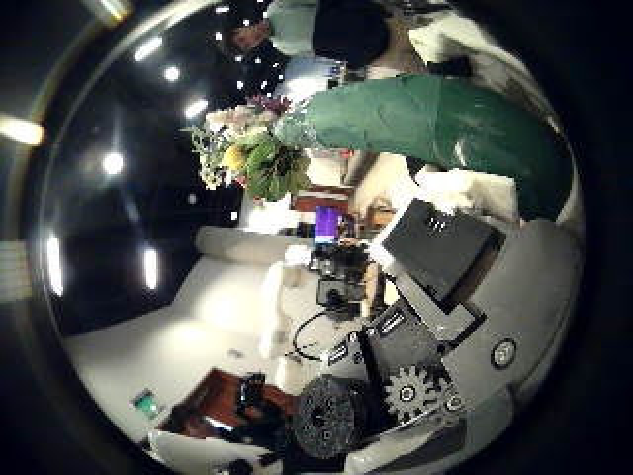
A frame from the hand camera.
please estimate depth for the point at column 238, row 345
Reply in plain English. It's 1.63 metres away.
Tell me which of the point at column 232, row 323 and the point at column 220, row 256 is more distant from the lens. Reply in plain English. The point at column 220, row 256.
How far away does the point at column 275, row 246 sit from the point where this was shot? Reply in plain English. Looks like 2.77 metres.
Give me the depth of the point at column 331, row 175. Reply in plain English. 4.36 metres or so.
